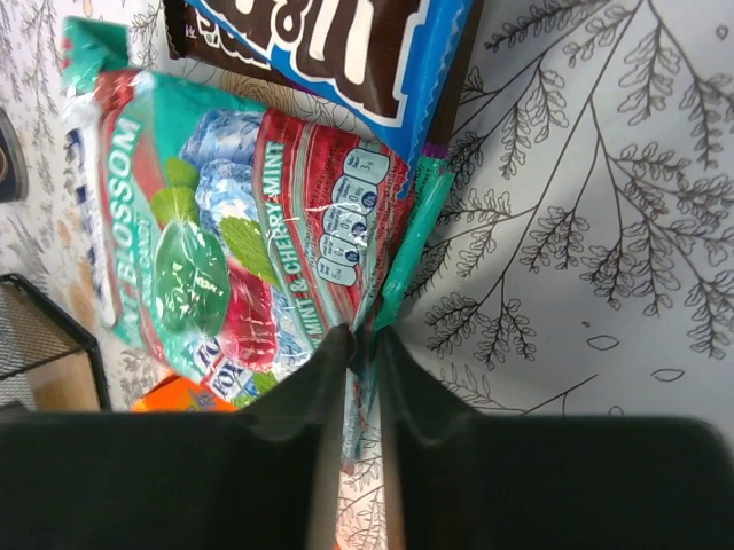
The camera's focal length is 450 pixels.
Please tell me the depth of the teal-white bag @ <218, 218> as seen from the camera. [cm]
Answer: 13.3 centimeters
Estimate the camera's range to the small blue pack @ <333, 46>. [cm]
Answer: 9.6 centimeters
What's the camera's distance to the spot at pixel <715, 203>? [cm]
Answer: 9.0 centimeters
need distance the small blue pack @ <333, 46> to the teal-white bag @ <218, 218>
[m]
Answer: 0.061 meters
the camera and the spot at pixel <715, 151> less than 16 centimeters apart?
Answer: yes
